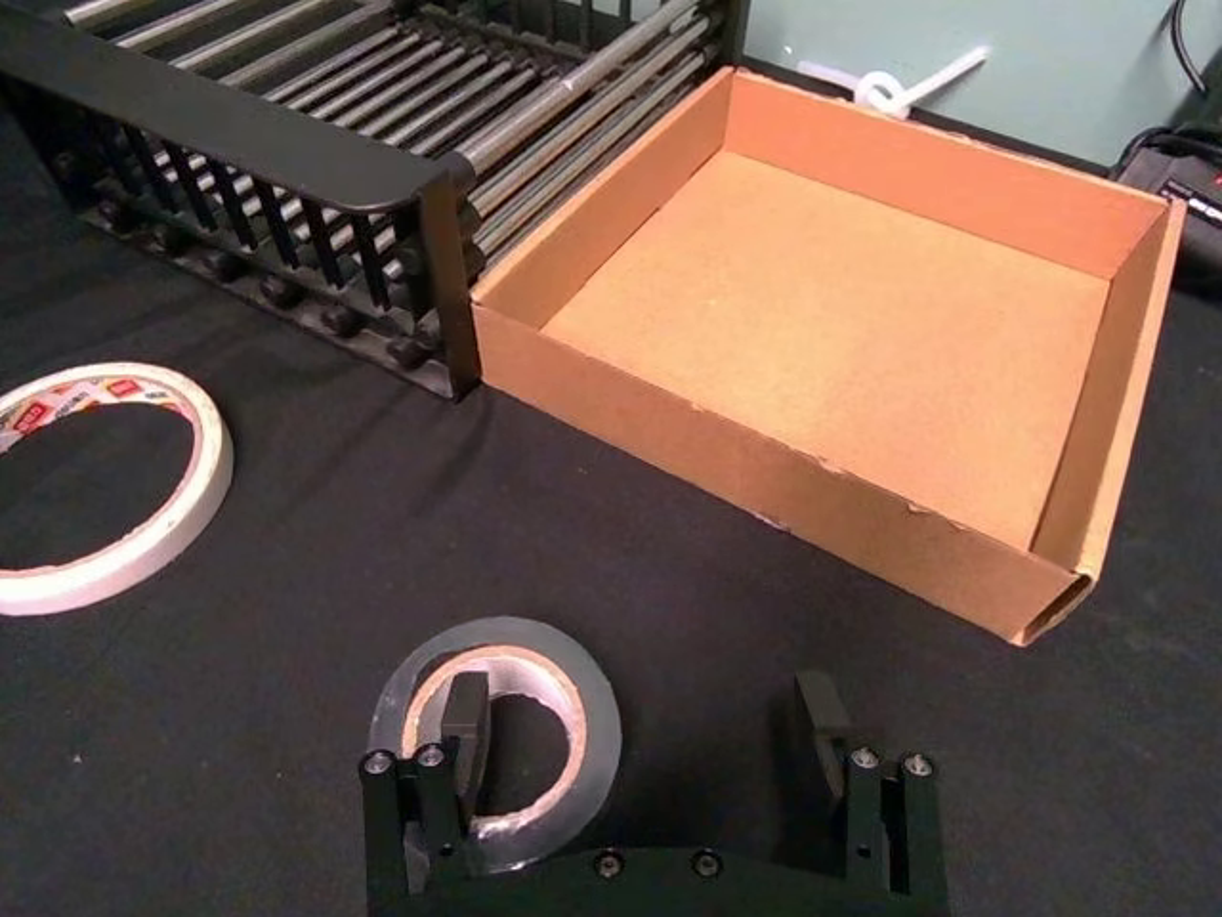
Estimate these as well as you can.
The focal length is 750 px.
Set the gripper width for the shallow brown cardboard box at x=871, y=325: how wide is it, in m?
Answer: 0.20m or so.
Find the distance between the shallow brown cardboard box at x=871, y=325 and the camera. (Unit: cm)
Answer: 30cm, roughly.
